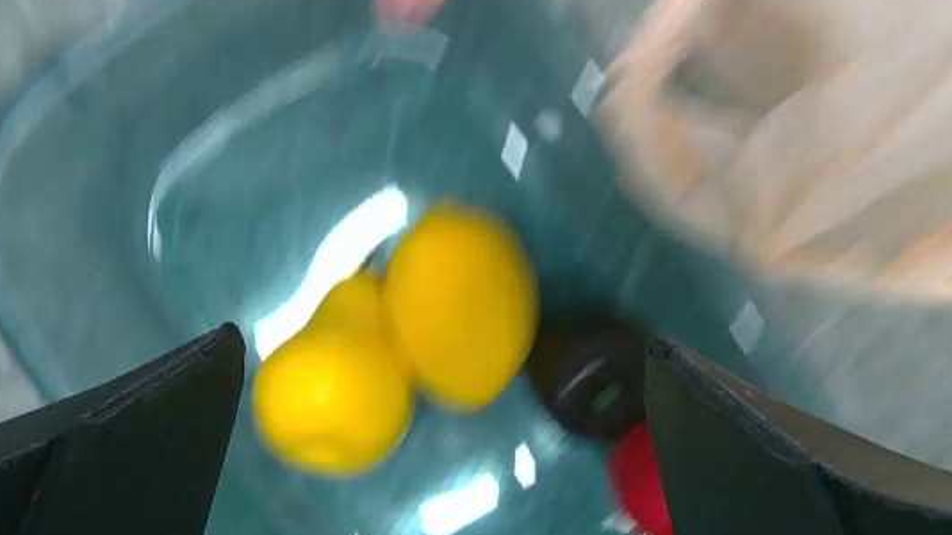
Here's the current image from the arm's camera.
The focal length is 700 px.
How far does the arm still need to advance before the fingertips are even with the yellow fruit at x=462, y=302 in inches? Answer: About 3.9 in, forward only.
State the lateral offset of the bag at x=822, y=106 with respect to the gripper tips. (Unit: inches) Answer: Something like 4.8 in right.
how much left or right till im lined up with the red fruit at x=633, y=466
(Unit: inches) Answer: My estimate is 3.1 in right.
What is the remaining forward travel for the fingers to reach the red fruit at x=633, y=466 in inches? Answer: 1.9 in or so.
